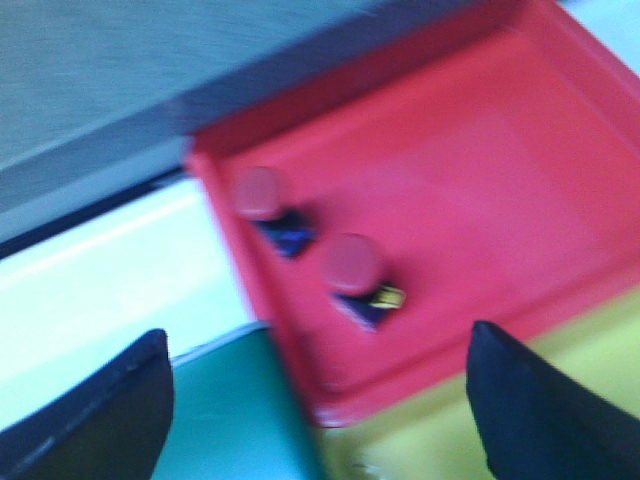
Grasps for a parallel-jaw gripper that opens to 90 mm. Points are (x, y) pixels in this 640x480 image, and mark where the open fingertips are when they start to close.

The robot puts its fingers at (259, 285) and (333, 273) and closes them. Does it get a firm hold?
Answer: No

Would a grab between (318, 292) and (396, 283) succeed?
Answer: Yes

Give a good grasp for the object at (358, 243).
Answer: [[312, 292], [400, 266]]

